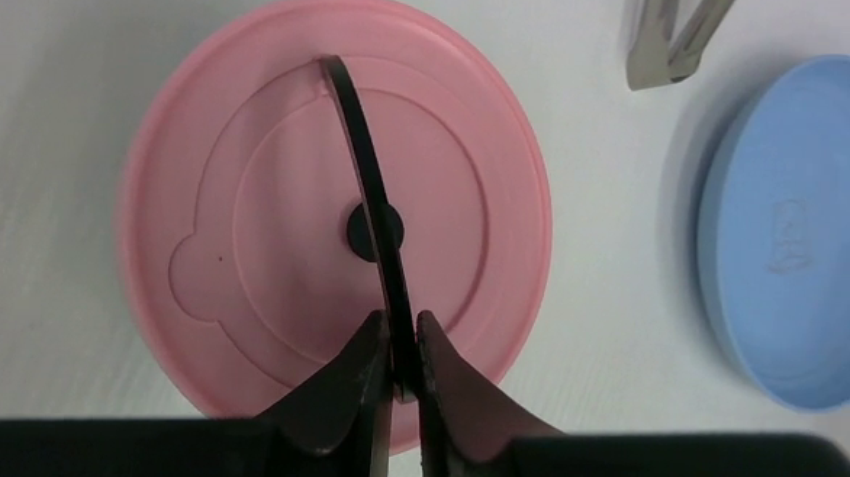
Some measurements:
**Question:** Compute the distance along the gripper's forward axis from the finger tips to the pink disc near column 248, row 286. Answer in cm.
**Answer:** 0.5cm.

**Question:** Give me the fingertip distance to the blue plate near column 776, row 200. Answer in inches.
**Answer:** 10.8in.

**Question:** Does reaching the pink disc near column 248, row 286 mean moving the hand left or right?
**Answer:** Left.

